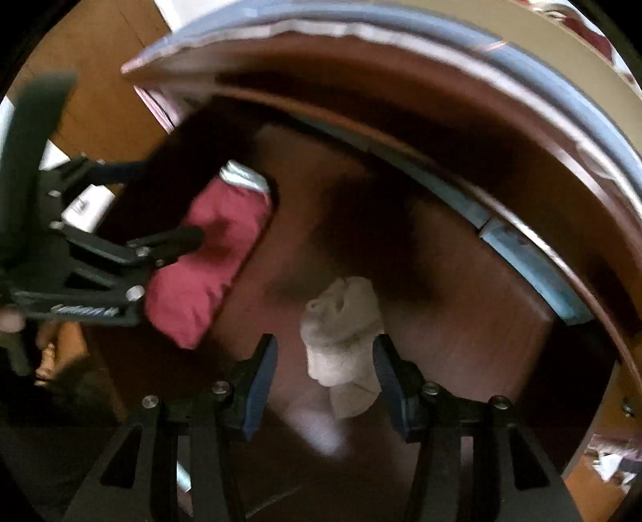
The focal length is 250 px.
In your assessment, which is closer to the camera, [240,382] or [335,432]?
[240,382]

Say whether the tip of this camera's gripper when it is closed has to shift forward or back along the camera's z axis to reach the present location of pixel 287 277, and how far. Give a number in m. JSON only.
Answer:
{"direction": "forward", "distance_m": 0.055}

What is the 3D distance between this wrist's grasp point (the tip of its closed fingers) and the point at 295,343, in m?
0.047

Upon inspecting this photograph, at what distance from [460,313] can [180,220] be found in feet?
0.825

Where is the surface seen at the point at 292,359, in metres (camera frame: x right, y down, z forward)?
(-0.021, 0.058, 0.168)

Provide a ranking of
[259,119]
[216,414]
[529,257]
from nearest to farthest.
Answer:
[216,414], [529,257], [259,119]

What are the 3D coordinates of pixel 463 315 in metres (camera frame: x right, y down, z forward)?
(0.103, 0.027, 0.157)

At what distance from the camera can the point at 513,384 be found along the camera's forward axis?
0.443ft

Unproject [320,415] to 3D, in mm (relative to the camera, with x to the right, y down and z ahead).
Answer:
(-1, 97, 155)

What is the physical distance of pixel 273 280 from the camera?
0.185 meters

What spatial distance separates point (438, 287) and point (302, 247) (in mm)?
106

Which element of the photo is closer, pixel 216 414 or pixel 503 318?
pixel 216 414

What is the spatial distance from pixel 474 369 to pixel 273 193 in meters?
0.214

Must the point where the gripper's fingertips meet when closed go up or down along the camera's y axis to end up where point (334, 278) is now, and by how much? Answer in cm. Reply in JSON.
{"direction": "up", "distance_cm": 3.6}

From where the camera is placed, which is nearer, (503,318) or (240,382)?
(240,382)

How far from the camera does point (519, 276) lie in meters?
0.155

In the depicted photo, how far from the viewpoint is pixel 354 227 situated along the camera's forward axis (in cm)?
18.6

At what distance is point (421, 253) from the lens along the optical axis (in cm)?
17.3

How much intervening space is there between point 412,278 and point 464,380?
0.280 feet

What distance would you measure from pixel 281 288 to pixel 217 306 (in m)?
0.054

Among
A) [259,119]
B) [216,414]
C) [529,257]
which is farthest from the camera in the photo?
[259,119]

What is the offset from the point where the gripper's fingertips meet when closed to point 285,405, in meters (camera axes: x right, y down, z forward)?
(-0.027, 0.056, 0.031)

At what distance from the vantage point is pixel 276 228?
0.195 m

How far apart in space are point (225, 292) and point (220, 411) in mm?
129

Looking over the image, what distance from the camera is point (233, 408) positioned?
6.9 cm

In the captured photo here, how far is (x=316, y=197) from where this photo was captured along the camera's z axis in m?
0.197

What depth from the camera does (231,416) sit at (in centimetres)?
6.5
